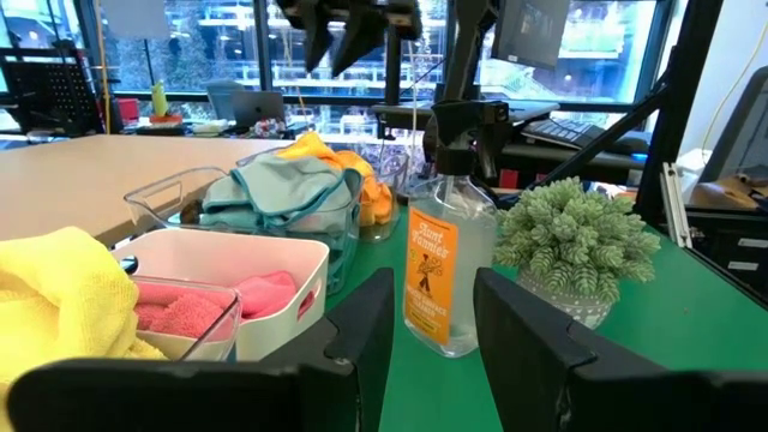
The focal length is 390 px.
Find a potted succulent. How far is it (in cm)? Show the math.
Position in the image: (574, 240)
Endpoints: (528, 190), (619, 295)
Size in the image = sqrt((619 - 528)**2 + (295 - 190)**2) = 139 px
Real size ~ 12.2 cm
Distance from the camera = focal length * real size / size in the image = 390 * 12.2 / 139 = 34.2 cm
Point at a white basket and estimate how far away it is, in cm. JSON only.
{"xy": [193, 256], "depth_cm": 40.5}
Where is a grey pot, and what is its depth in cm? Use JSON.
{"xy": [585, 307], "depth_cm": 35.6}
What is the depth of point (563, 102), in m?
3.229
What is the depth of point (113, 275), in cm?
23.4
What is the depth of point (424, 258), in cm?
34.2
